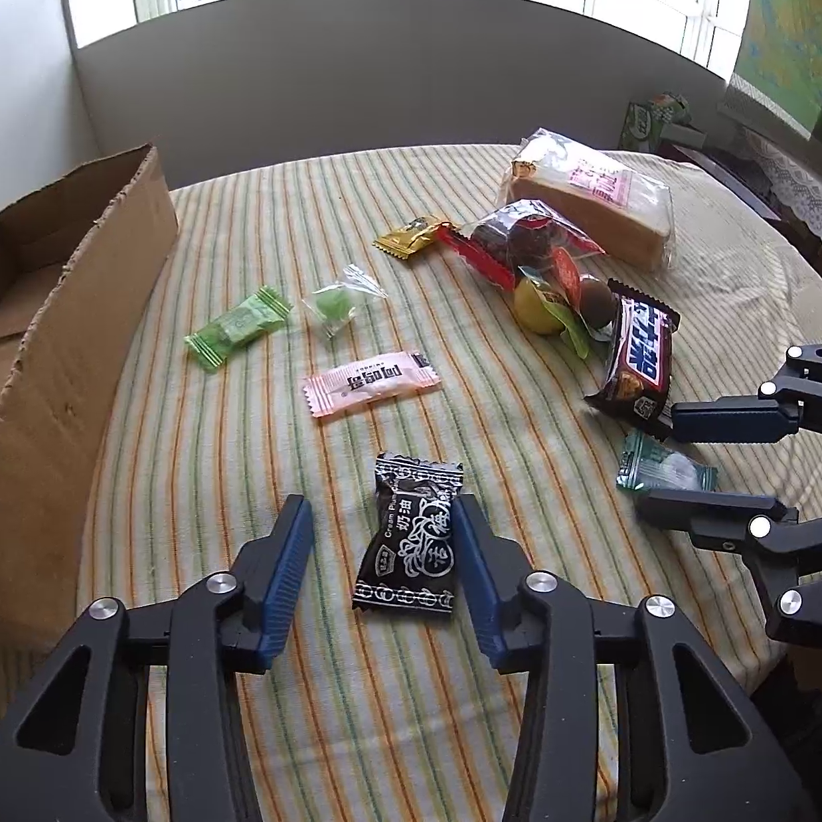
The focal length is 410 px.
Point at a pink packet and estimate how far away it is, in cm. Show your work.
Location: (370, 384)
Edge pixels: (306, 400), (430, 363)
Size in the image = √((430 - 306)² + (400 - 363)²) = 129 px
Real size ≈ 4.9 cm
Depth = focal length × real size / size in the image = 410 × 4.9 / 129 = 15.6 cm
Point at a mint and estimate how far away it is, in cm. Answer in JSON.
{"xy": [665, 472], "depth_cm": 12.5}
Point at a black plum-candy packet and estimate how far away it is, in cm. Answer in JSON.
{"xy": [413, 544], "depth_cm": 11.0}
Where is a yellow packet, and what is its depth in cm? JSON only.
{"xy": [413, 238], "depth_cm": 20.0}
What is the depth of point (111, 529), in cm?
11.6
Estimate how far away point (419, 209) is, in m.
0.23
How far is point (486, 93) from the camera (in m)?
0.59
